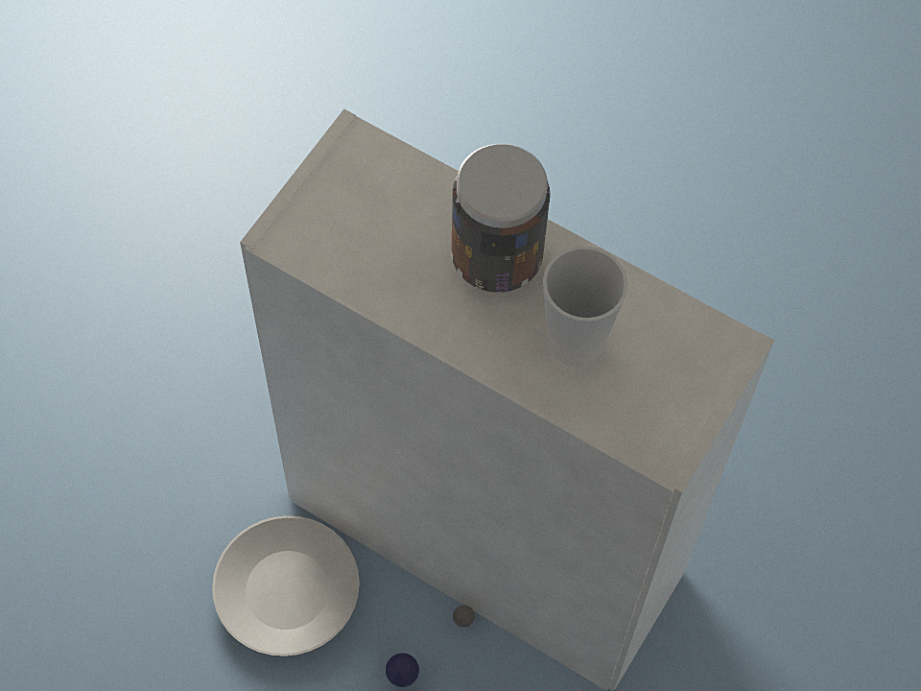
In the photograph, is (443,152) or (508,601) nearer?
(508,601)

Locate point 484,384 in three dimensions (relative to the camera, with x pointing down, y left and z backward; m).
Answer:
(0.034, -0.022, -1.582)

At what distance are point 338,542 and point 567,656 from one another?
0.310 metres

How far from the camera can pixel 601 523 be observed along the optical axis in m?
1.692

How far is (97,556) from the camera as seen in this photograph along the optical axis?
2.176 metres

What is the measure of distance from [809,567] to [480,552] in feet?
1.524

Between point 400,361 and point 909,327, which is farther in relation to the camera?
point 909,327

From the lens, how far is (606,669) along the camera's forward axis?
6.709 feet

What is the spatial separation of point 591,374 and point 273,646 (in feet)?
2.311

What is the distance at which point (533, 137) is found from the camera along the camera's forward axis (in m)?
2.453

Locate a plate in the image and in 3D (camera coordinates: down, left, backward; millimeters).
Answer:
(285, 585), at (291, 212, -2159)

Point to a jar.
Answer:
[499, 217]

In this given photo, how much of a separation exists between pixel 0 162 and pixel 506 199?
1129mm

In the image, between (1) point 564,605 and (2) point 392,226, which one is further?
(1) point 564,605

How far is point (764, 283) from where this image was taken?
2.358 m

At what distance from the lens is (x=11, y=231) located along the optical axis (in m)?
2.375

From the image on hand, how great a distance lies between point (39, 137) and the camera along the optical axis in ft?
8.008

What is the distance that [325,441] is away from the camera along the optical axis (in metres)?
1.953

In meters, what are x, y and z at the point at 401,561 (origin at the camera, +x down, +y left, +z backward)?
(0.262, 0.071, -2.157)
